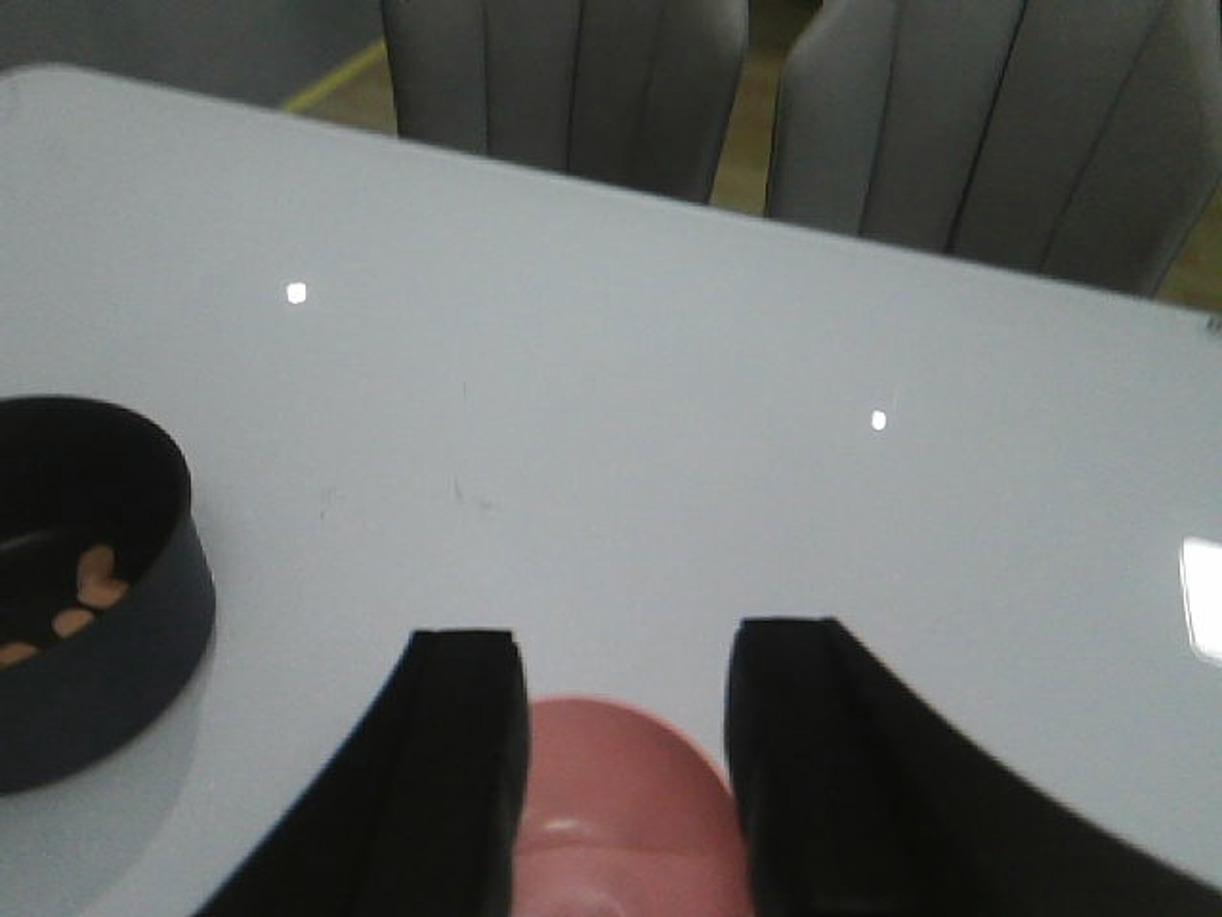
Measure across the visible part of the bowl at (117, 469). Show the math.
Physical size ≈ 16.3 cm
Opposite edges: (107, 404), (107, 751)
Size in the image = 751 - 404 = 347 px
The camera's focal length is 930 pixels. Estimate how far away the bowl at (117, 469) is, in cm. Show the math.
Distance from the camera = focal length · physical size / size in the image = 930 · 16.3 / 347 = 43.7 cm
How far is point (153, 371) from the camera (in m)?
0.639
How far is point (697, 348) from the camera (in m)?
0.693
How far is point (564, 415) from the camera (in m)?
0.626
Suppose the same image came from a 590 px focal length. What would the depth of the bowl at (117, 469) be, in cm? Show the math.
Distance from the camera = focal length · physical size / size in the image = 590 · 16.3 / 347 = 27.7 cm
